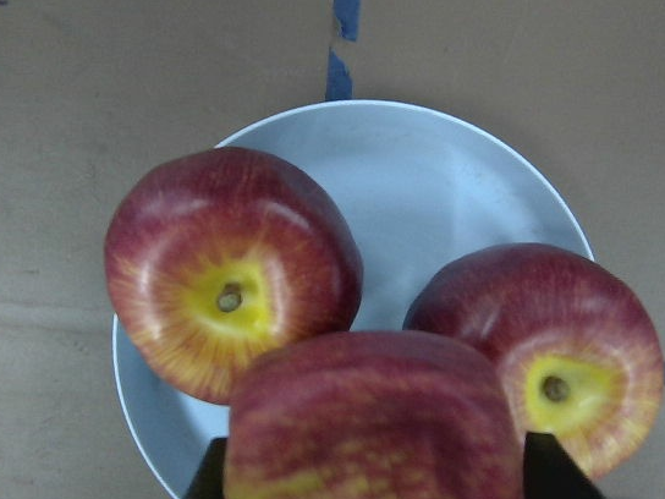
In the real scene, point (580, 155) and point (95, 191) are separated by 18.9 cm, point to point.
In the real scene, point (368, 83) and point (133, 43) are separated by 8.9 cm, point to point.
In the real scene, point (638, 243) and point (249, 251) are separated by 16.0 cm, point to point.
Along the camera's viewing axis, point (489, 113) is 21.6 cm out.
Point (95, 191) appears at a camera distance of 22.1 cm.
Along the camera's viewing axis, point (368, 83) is 21.4 cm out.
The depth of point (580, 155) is 21.8 cm.
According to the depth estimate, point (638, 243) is 22.2 cm from the camera.
